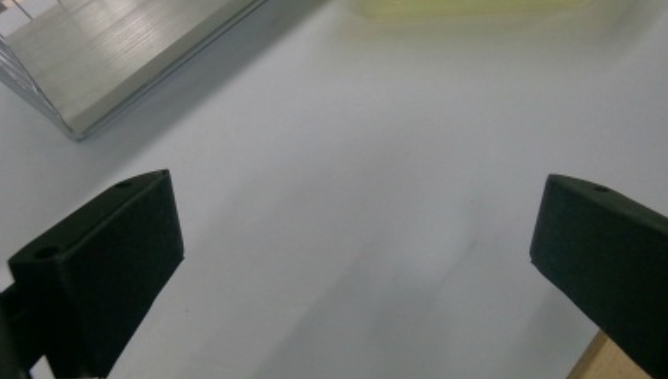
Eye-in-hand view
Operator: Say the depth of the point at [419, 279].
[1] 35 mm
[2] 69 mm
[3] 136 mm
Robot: [3] 136 mm
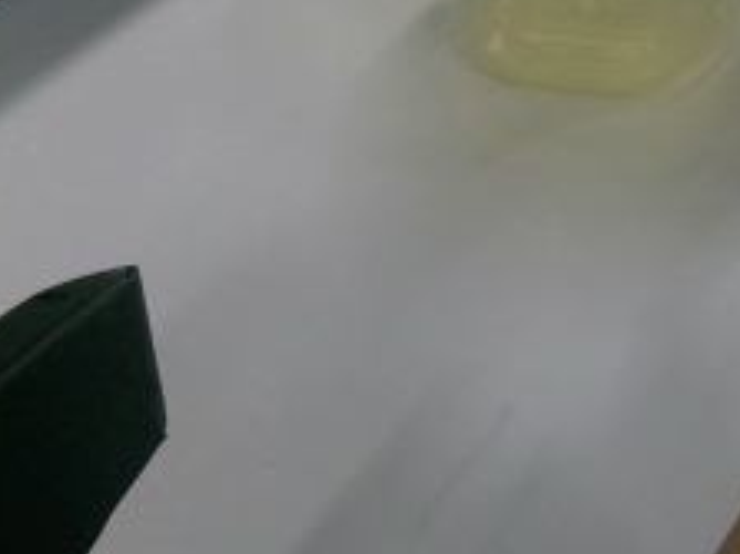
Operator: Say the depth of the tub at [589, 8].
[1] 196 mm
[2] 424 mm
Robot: [1] 196 mm
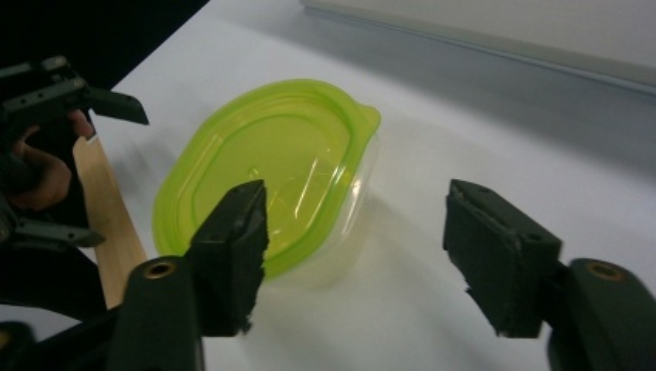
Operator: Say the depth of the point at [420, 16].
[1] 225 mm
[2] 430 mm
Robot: [1] 225 mm
